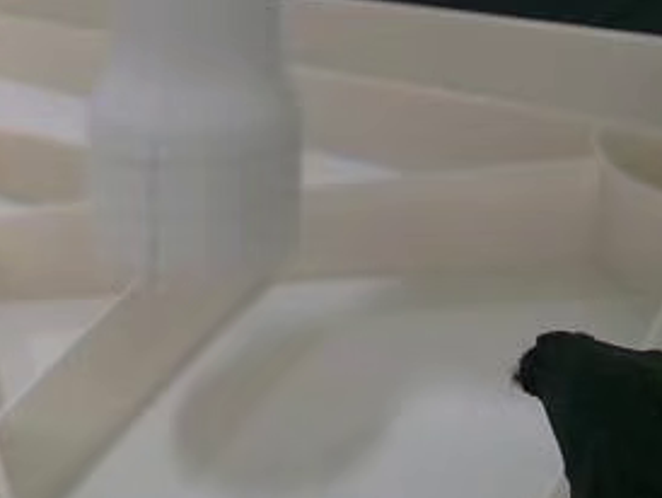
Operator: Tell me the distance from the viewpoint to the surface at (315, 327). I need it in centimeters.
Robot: 26.7
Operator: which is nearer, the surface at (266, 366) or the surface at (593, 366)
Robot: surface at (593, 366)
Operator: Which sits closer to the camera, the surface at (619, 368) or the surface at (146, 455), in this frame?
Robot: surface at (619, 368)
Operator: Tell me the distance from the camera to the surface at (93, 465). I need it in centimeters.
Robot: 23.1
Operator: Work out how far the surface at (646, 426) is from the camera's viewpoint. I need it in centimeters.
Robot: 9.0
